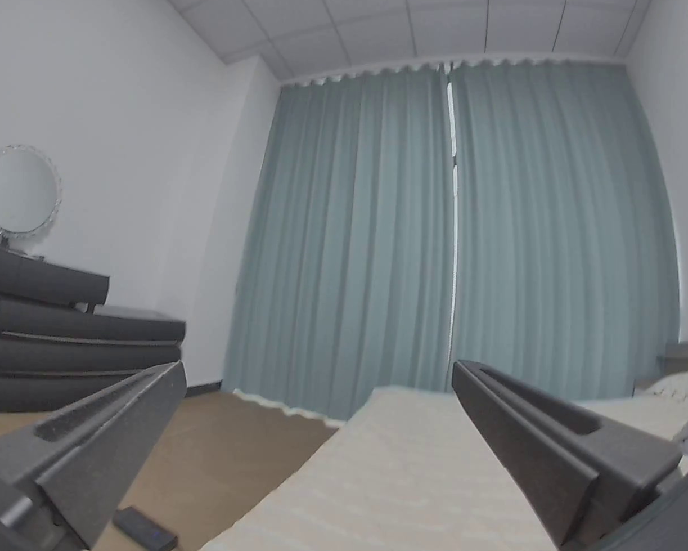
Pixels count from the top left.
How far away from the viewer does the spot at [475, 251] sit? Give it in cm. About 183 cm
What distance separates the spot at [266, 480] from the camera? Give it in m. About 1.15 m
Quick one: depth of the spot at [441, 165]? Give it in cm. About 196 cm
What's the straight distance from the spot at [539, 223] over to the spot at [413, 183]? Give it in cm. About 91 cm
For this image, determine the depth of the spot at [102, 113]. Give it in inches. About 51 in
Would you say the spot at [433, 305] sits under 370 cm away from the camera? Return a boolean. True
